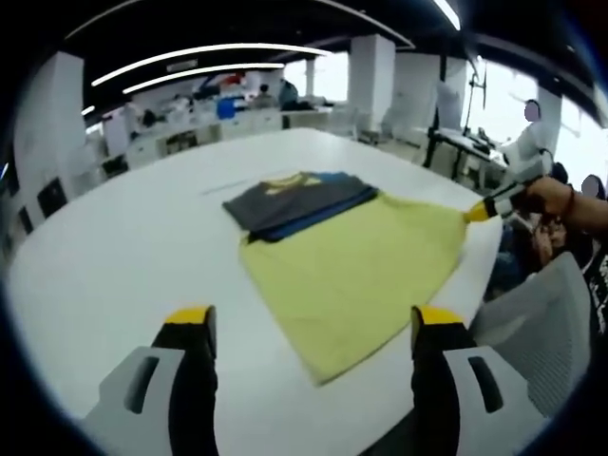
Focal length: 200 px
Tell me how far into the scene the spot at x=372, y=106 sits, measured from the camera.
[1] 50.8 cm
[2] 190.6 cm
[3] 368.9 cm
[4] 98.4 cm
[3]

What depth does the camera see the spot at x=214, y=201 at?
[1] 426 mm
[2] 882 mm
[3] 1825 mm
[1]

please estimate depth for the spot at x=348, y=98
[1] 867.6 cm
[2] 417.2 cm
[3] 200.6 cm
[2]

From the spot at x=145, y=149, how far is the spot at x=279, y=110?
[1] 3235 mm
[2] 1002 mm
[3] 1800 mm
[3]

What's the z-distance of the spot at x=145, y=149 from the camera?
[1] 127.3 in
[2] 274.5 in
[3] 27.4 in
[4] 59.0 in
[4]

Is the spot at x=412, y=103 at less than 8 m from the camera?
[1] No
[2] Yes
[2]

